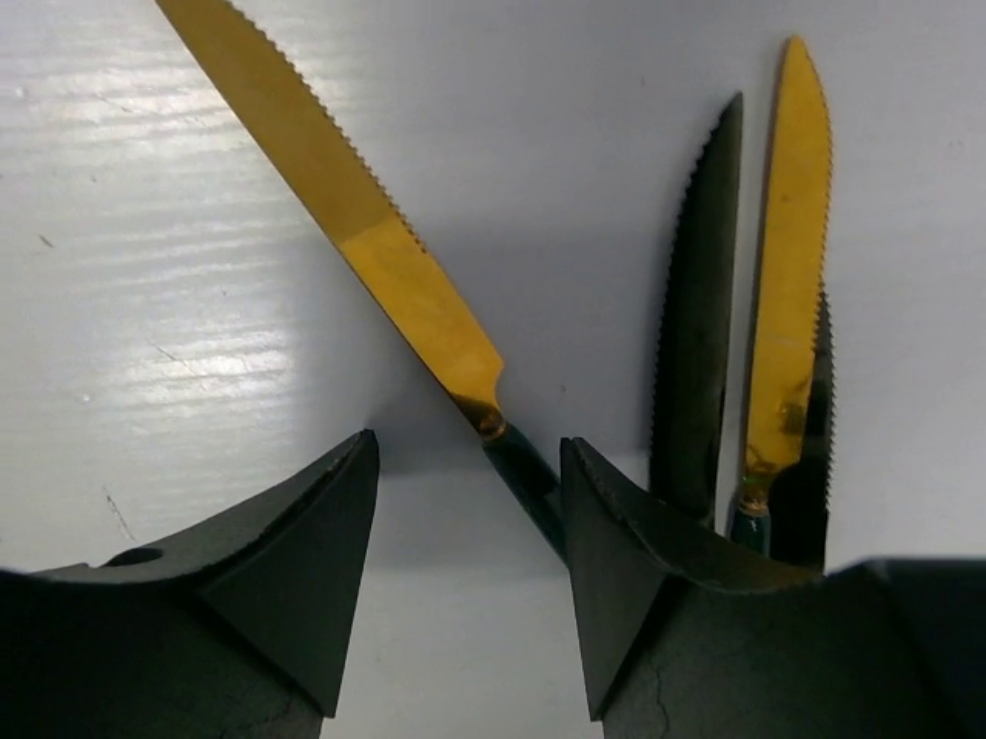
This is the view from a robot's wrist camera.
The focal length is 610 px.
**Question:** After releasing the dark handle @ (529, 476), which way in the camera image should the wrist move to get to the gold serrated blade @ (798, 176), right or left?
**Answer:** right

**Question:** Exchanging the gold serrated blade with the dark handle, does the gold serrated blade travel toward the image's right or left side?
**Answer:** left

**Question:** If you convert top-origin pixel y to y-up coordinates using y' = height - y, which has the smaller y', the dark handle or the gold serrated blade?
**Answer:** the dark handle

